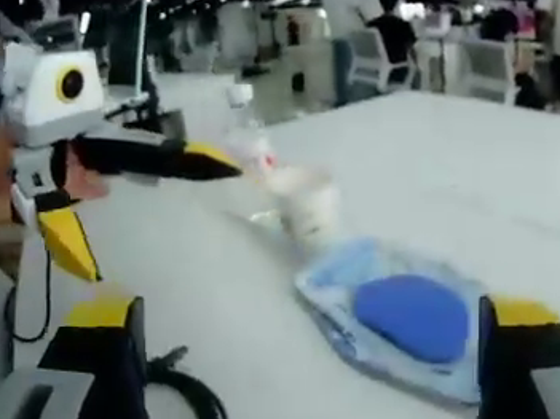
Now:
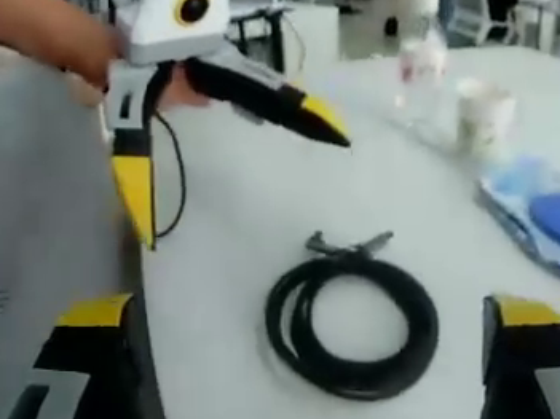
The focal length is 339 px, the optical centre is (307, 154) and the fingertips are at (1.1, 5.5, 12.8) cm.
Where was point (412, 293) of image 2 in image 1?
[203, 402]
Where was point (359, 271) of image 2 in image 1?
[160, 380]
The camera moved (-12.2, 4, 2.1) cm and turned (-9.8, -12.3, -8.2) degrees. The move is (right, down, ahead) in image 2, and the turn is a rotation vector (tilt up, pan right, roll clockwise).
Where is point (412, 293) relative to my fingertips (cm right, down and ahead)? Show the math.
Match in image 1: (203, 402)
Lens distortion: too large to triangulate
Depth by eye: about 20.3 cm
Right of the camera: about 6.9 cm
Down from the camera: about 9.3 cm
From the fingertips = (right, down, depth) - fingertips = (6.9, 9.3, 20.3) - (1.1, 5.5, 12.8) = (5.8, 3.8, 7.5) cm
Between the fingers? no
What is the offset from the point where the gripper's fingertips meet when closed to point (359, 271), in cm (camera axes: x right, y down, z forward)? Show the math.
Match in image 1: (160, 380)
Lens distortion: too large to triangulate
Depth by eye: about 22.5 cm
Right of the camera: about 3.7 cm
Down from the camera: about 8.2 cm
From the fingertips = (right, down, depth) - fingertips = (3.7, 8.2, 22.5) - (1.1, 5.5, 12.8) = (2.6, 2.7, 9.7) cm
Between the fingers? no
